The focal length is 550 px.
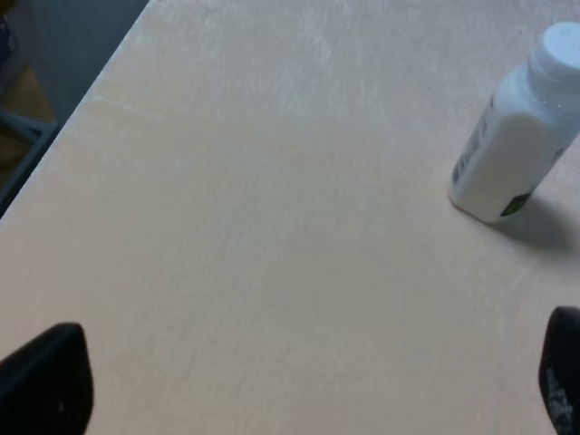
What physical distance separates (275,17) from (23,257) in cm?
33.0

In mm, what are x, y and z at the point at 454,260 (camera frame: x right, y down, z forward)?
(113, 28, 392)

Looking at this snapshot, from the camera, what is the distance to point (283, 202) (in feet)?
1.353

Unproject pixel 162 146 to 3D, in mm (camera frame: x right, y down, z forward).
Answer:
(-105, -59, 435)

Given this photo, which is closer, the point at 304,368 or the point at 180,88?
the point at 304,368

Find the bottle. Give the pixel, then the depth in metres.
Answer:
(512, 149), 0.351 metres

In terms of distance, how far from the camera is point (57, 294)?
1.161 ft

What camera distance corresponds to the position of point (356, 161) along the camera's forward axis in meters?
0.442

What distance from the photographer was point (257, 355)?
0.337 meters

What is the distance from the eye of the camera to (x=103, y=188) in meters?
0.406

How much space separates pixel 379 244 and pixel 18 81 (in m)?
1.366

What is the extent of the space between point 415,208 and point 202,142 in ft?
0.575

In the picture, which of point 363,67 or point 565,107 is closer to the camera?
point 565,107

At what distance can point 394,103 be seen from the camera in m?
0.485

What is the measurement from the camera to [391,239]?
399mm

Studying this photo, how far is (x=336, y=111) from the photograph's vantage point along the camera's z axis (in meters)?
0.474

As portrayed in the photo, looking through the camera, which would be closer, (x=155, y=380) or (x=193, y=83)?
(x=155, y=380)

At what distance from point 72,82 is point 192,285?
0.773m
